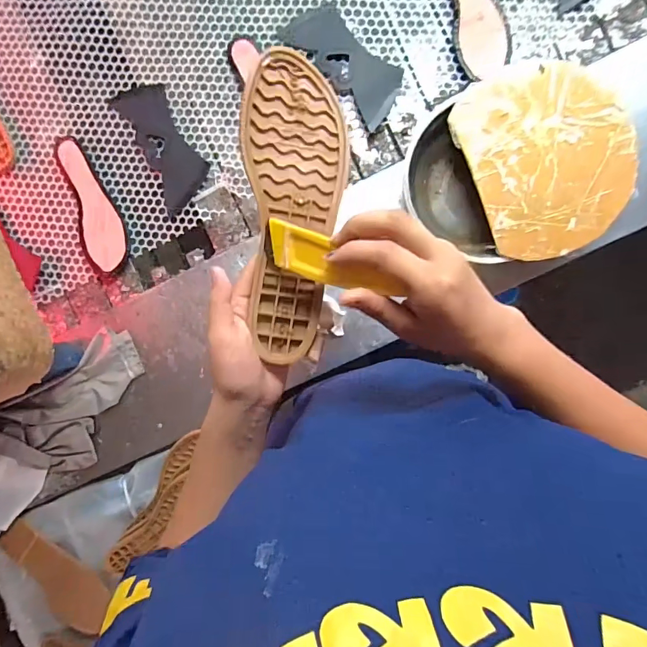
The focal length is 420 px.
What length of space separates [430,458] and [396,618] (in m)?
0.09

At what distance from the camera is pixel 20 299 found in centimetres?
53.6

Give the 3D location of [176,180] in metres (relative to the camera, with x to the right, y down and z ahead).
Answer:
(-0.241, -0.230, 0.681)

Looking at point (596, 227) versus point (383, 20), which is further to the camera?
point (383, 20)

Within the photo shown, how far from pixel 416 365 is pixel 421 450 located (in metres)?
0.24

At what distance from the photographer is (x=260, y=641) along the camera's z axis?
17.9cm

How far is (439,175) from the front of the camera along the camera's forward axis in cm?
62.7

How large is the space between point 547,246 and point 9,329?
0.69m

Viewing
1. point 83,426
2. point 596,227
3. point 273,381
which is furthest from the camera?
point 83,426

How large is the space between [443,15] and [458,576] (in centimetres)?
75.2

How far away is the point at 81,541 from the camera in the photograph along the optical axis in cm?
66.1

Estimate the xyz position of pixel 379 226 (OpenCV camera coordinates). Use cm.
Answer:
(3.5, -6.2, 28.1)

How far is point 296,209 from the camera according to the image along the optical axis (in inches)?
13.60

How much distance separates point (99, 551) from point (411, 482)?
65.5 centimetres

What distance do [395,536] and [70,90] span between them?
32.57 inches

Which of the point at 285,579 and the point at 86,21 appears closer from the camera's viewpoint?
the point at 285,579

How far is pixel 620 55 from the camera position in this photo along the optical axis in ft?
2.13

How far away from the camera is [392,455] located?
0.25m

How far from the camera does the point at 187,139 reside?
67.5 centimetres

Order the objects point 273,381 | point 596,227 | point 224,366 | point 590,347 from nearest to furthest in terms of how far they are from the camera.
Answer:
1. point 224,366
2. point 273,381
3. point 596,227
4. point 590,347

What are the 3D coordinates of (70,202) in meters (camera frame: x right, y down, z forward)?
(-0.427, -0.202, 0.690)

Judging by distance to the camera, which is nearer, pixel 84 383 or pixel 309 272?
pixel 309 272

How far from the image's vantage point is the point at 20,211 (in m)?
0.69
